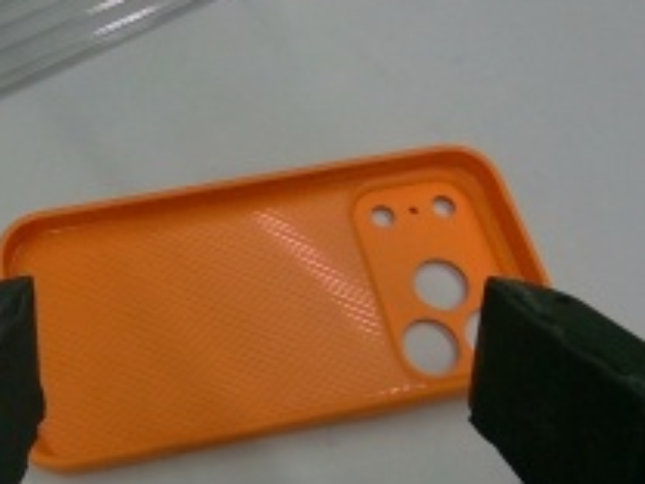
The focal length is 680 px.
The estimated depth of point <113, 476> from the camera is 16.7 cm.
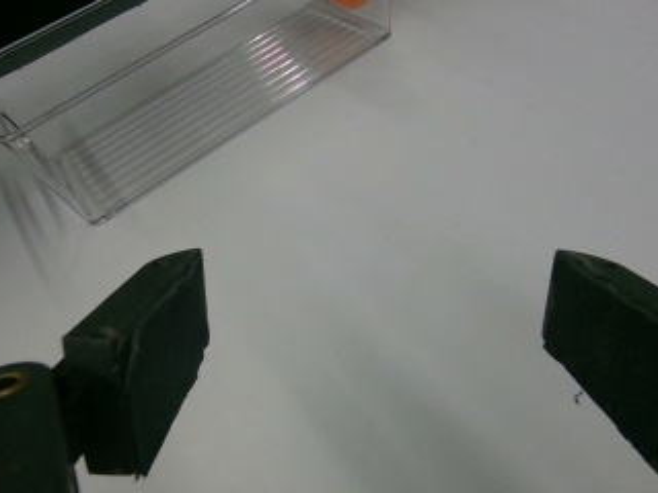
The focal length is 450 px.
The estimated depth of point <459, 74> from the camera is 28.8 cm.
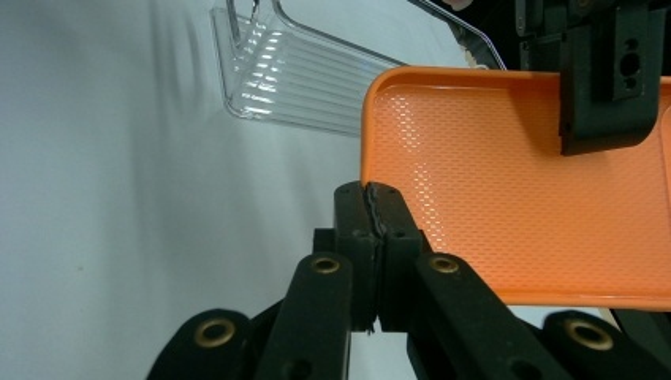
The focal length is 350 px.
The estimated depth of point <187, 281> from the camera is 15.1 cm.
